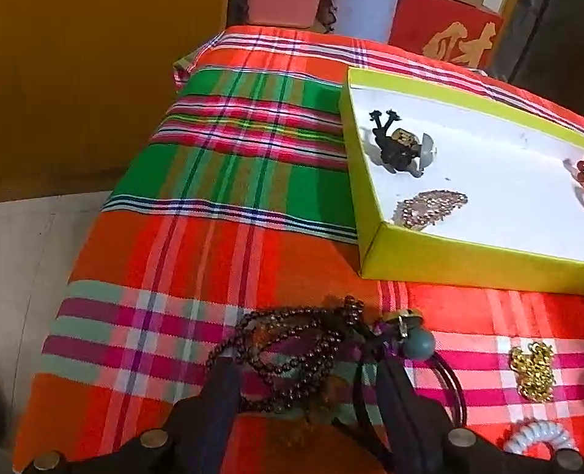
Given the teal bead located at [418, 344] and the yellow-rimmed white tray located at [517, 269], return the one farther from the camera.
yellow-rimmed white tray
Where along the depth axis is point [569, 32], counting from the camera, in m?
1.298
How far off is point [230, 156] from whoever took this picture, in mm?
204
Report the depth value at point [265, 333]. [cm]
13.8
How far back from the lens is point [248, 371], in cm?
12.9
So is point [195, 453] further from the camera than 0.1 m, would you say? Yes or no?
No
